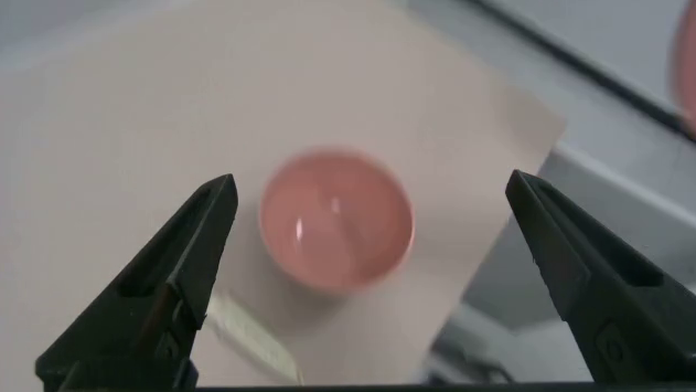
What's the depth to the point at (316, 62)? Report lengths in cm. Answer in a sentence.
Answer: The photo places the point at (316, 62) at a depth of 56.5 cm.
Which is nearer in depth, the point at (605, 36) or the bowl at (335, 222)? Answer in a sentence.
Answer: Of the point at (605, 36) and the bowl at (335, 222), the camera is closer to the bowl at (335, 222).
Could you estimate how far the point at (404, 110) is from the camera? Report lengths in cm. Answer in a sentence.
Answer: The camera is separated from the point at (404, 110) by 54.4 cm.
